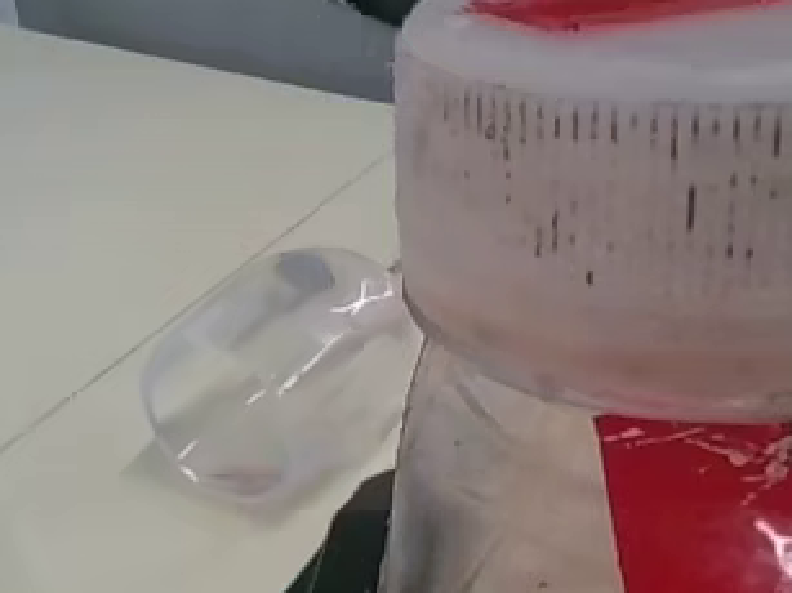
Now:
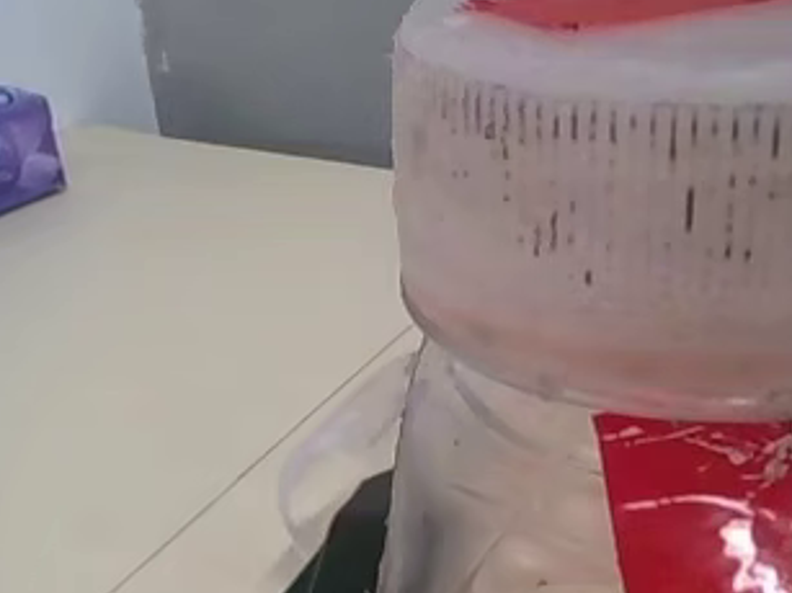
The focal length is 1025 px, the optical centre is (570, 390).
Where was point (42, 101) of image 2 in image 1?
out of view
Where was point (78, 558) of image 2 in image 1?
out of view
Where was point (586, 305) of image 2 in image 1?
moved
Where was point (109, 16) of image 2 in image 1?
out of view
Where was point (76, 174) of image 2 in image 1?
out of view
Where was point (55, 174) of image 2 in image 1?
out of view
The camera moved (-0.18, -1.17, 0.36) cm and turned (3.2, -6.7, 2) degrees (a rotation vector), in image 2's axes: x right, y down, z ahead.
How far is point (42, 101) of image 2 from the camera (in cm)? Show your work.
Match in image 1: out of view, so can't triangulate
Depth ~ 61.2 cm
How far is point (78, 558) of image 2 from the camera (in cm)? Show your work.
Match in image 1: out of view, so can't triangulate
Depth ~ 33.6 cm
